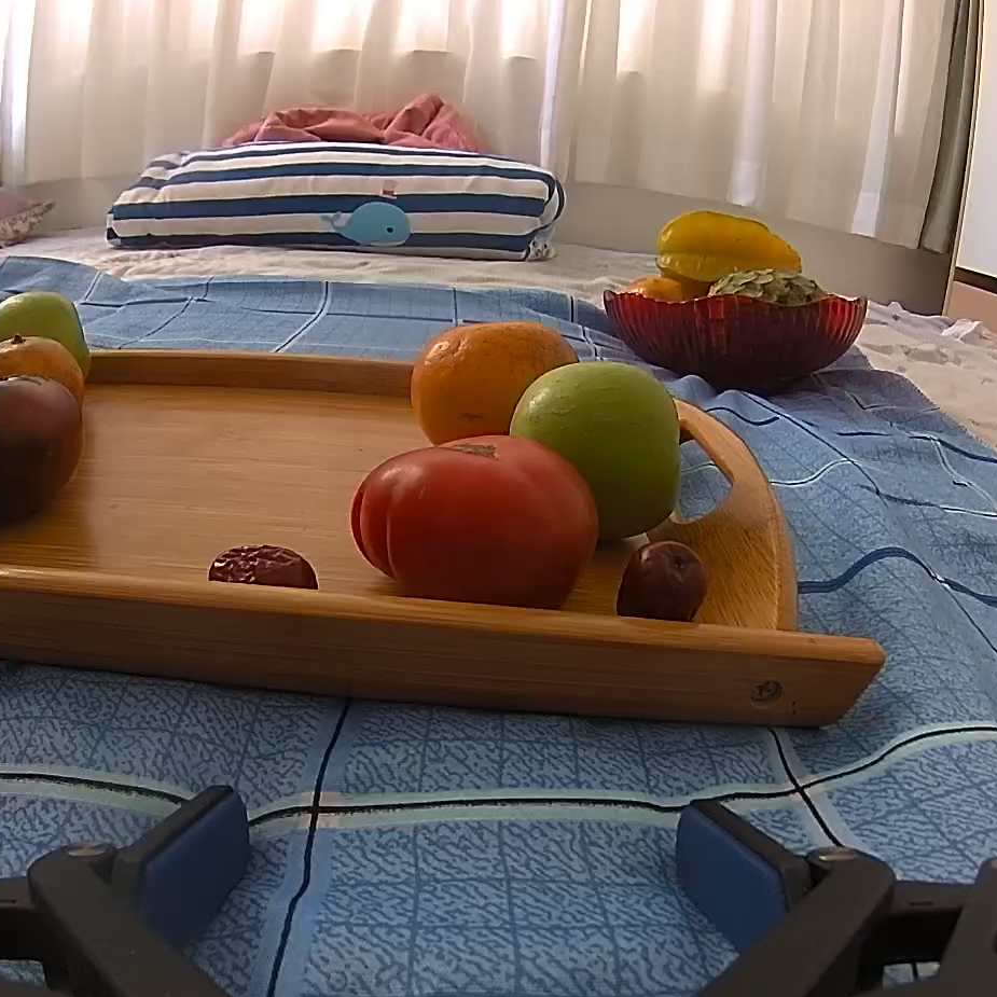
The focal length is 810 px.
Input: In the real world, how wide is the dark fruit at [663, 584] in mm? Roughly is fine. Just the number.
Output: 21
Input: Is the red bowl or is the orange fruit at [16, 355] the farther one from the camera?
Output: red bowl
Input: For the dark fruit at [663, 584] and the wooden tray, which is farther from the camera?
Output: wooden tray
